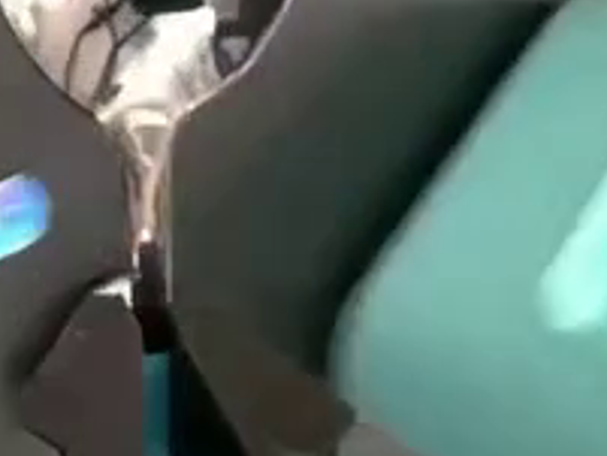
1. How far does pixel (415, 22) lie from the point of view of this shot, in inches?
15.7
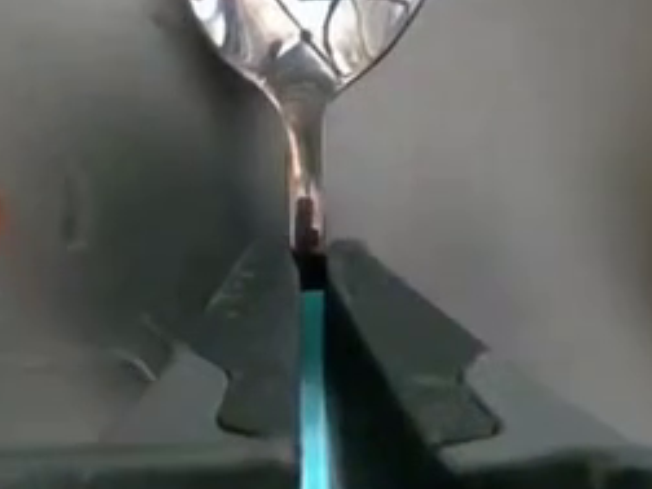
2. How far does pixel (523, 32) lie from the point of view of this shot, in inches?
5.5
